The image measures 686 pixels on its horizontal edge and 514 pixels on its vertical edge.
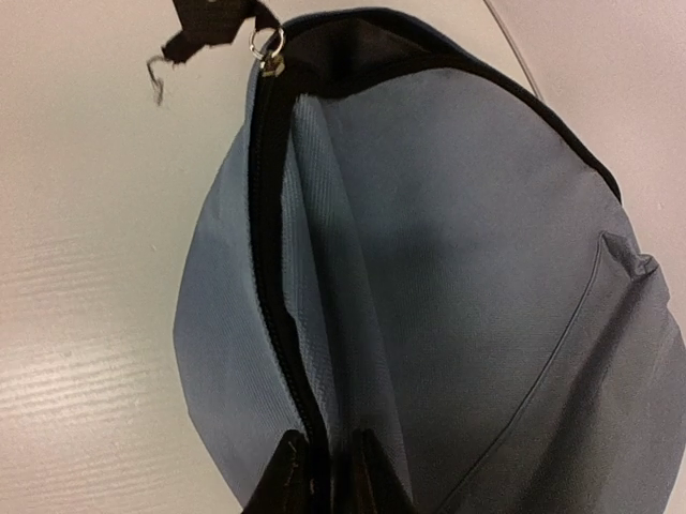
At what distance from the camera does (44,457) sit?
0.149 metres

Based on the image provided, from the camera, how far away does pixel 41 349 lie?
6.50 inches

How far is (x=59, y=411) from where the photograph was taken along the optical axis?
161mm

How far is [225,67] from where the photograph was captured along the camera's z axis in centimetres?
25.1

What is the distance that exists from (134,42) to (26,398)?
0.869 ft

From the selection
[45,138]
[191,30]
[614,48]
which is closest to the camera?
[191,30]

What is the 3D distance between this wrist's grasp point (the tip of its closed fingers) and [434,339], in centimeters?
12.6

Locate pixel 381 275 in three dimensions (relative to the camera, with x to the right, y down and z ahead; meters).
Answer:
(0.026, 0.010, 0.210)

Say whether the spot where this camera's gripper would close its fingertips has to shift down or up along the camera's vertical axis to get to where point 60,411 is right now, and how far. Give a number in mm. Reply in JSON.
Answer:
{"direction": "down", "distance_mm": 39}

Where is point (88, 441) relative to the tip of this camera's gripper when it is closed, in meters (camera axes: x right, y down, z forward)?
(-0.146, 0.056, 0.069)

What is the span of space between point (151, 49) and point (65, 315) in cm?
20.4

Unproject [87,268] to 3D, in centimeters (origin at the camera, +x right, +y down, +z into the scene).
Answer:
(-14.8, 0.6, 18.7)

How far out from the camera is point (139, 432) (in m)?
0.177

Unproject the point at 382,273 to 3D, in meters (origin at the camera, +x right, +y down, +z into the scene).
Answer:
(0.027, 0.009, 0.210)

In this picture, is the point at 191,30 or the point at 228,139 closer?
the point at 191,30

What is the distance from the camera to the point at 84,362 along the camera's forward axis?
0.572 ft

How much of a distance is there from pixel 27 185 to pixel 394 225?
0.789 ft

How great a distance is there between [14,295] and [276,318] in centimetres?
19.2

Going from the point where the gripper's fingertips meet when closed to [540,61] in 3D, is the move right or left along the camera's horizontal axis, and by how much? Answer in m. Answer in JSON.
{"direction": "right", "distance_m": 0.298}

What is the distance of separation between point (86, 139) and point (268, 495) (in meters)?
0.243

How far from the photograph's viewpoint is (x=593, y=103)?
375 millimetres

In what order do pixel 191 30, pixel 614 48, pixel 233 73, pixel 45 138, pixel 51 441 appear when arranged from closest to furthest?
pixel 191 30
pixel 51 441
pixel 45 138
pixel 233 73
pixel 614 48

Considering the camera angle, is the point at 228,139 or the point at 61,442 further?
the point at 228,139

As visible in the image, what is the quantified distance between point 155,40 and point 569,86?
19.59 inches

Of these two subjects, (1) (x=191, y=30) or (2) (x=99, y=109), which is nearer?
(1) (x=191, y=30)

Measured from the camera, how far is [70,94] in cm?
20.1

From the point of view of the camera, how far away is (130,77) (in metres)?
0.221
